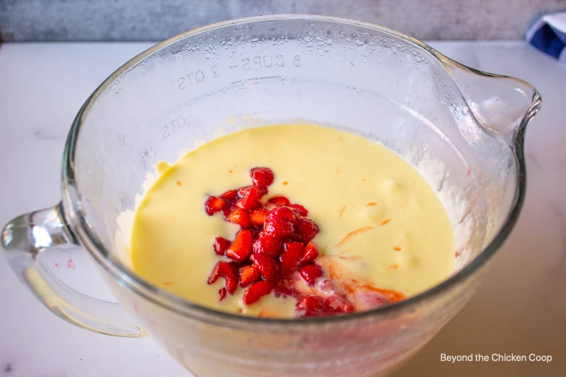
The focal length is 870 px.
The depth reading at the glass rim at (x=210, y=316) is 0.356 m.
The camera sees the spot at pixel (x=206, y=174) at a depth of 0.520 m.
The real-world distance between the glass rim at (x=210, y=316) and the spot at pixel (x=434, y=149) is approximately 0.216 m.
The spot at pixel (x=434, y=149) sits 0.519 m from the camera.
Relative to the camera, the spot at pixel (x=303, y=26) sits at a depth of 0.522 m.
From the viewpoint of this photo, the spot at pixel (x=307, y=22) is 0.520 m away.
